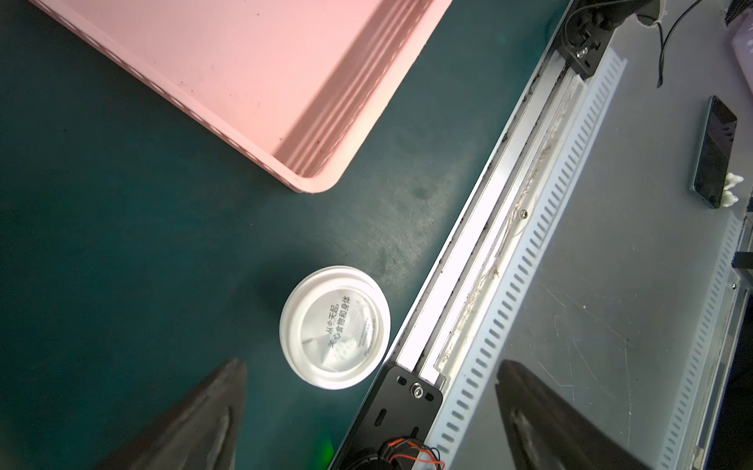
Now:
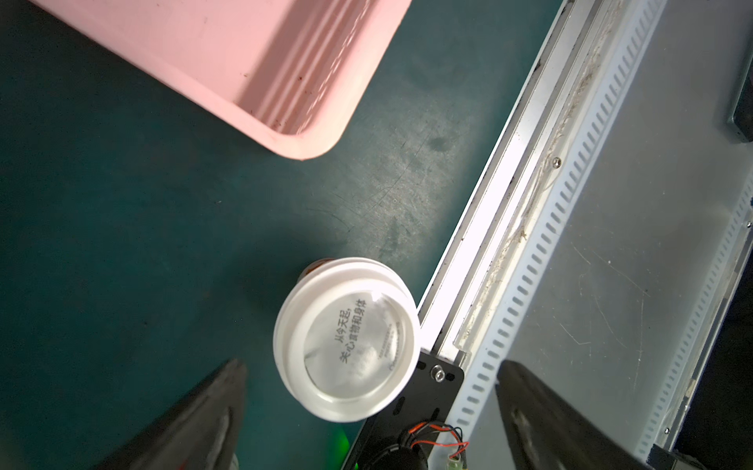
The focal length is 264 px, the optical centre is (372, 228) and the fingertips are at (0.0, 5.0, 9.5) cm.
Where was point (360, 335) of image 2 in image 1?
[345, 327]
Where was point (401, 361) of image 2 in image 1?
[373, 349]
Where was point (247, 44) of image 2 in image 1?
[284, 119]
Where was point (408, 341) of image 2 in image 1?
[379, 334]
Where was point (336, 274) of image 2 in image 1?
[329, 274]
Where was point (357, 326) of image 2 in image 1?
[343, 319]
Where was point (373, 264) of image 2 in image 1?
[358, 272]
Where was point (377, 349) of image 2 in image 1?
[356, 339]
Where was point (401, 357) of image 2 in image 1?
[374, 346]
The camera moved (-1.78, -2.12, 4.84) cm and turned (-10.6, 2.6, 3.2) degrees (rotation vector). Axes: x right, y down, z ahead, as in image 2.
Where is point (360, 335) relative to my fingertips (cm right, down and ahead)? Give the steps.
In image 1: (345, 327)
Lens distortion: small
With the camera's turn undone = (345, 327) rotated by (10.6, -2.6, -3.2) degrees = (338, 276)
Disparity in y = 276 − 335 = -59 px
Pixels from centre = 276 − 228 = 48 px
Depth = (focal length × move down − pixels from centre × move ahead) / disparity = (264 × (-2.12) − 48 × 4.84) / (-59) = (-559.68 − 232.32) / (-59) = -792 / (-59) = 13.4 cm
Right of the camera ≈ -0.6 cm
Down from the camera ≈ 5.1 cm
From the fingertips = (right, down, depth) − fingertips = (-0.6, 5.1, 13.4) − (0.0, 5.0, 9.5) = (-0.6, 0.1, 3.9) cm
If I closed now, would that point be between the fingertips? no
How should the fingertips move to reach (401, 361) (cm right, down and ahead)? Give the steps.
In image 1: (373, 349)
Lens distortion: small
With the camera's turn undone = (373, 349) rotated by (10.6, -2.6, -3.2) degrees = (366, 294)
Disparity in y = 294 − 361 = -67 px
Pixels from centre = 294 − 228 = 66 px
Depth = (focal length × move down − pixels from centre × move ahead) / disparity = (264 × (-2.12) − 66 × 4.84) / (-67) = (-559.68 − 319.44) / (-67) = -879.12 / (-67) = 13.1 cm
Right of the camera ≈ 1.4 cm
Down from the camera ≈ 6.2 cm
From the fingertips = (right, down, depth) − fingertips = (1.4, 6.2, 13.1) − (0.0, 5.0, 9.5) = (1.4, 1.2, 3.6) cm
If I closed now, would that point be between the fingertips? no
